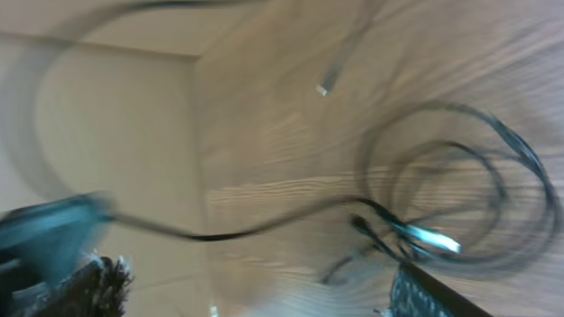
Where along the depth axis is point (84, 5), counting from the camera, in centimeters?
Approximately 69.5 centimeters.
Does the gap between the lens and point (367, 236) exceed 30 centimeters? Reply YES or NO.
YES.
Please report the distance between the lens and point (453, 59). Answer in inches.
I'd say 17.3 inches.
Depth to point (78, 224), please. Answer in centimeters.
21.6 centimeters, roughly.
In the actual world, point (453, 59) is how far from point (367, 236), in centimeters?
Somewhere around 27.5 centimeters.
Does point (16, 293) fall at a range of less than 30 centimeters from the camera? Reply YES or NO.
YES.
